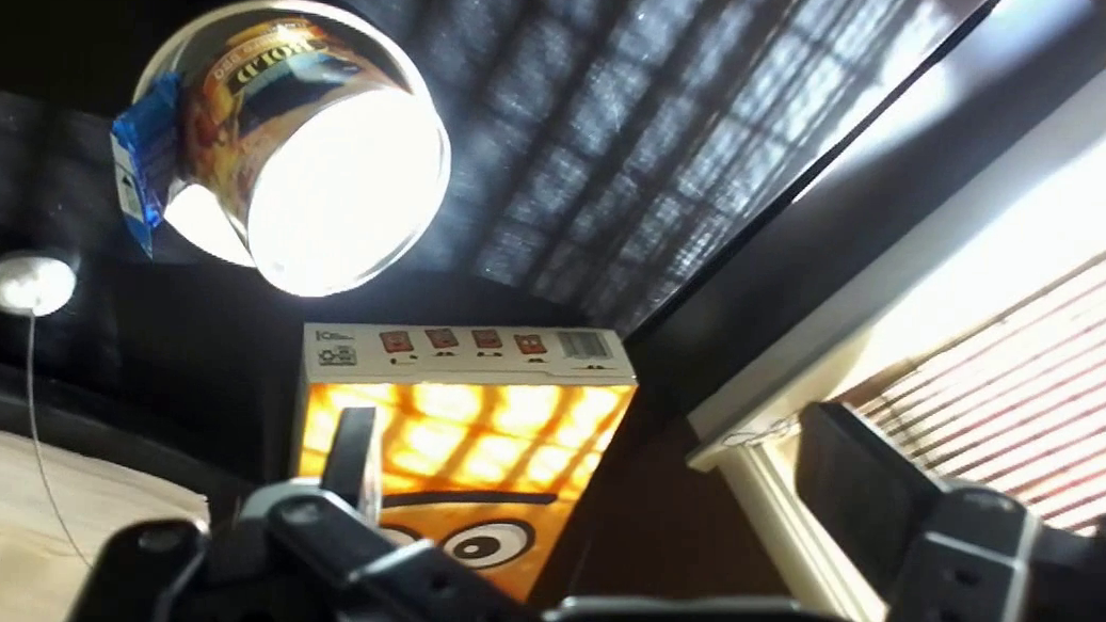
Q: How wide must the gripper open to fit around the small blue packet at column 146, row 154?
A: 20 millimeters
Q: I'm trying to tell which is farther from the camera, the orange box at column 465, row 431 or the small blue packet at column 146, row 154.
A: the orange box
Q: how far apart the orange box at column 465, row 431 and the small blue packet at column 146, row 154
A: 250 millimeters
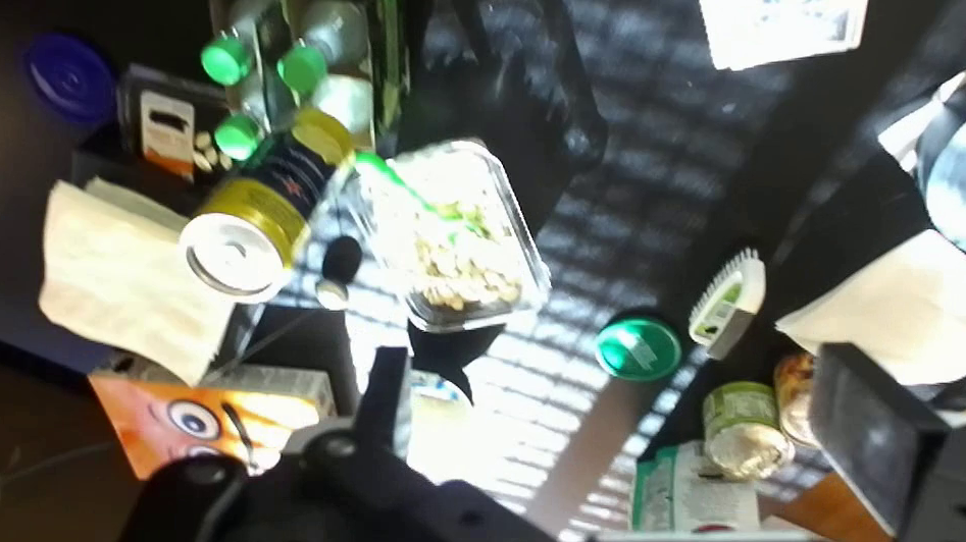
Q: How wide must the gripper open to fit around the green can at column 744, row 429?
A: 80 millimeters
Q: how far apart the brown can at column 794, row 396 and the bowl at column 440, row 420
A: 374 millimeters
